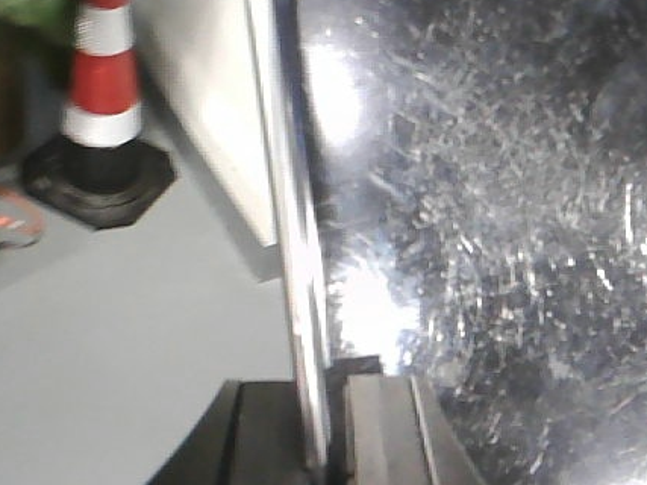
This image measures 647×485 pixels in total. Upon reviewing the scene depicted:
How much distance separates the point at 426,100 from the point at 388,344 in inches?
2.12

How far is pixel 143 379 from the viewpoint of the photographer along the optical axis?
1.321 metres

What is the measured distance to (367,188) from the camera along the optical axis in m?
0.161

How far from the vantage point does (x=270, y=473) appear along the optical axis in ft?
0.300

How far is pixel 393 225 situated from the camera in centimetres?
16.2

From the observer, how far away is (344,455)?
0.098 metres

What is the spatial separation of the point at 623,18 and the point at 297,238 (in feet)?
0.342

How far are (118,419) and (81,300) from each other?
0.850 ft

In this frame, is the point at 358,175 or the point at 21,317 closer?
the point at 358,175

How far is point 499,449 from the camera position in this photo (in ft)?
0.566

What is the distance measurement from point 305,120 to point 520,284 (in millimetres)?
62

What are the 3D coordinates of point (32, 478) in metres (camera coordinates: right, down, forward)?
(-0.438, 0.354, 1.152)

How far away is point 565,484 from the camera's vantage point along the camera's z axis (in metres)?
0.177

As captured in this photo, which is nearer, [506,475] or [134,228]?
[506,475]

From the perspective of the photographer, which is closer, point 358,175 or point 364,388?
point 364,388

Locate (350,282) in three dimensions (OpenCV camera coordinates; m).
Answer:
(0.006, 0.009, 0.163)

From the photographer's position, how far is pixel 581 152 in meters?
0.177

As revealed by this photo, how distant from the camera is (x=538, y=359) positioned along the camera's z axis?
17.3 cm

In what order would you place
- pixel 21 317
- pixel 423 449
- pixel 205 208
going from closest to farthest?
1. pixel 423 449
2. pixel 21 317
3. pixel 205 208

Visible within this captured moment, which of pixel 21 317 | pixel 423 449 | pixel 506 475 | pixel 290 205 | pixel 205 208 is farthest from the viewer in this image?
pixel 205 208

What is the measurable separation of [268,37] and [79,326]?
130.5 cm

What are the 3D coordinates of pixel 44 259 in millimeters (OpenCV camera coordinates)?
(-533, 33, 1441)
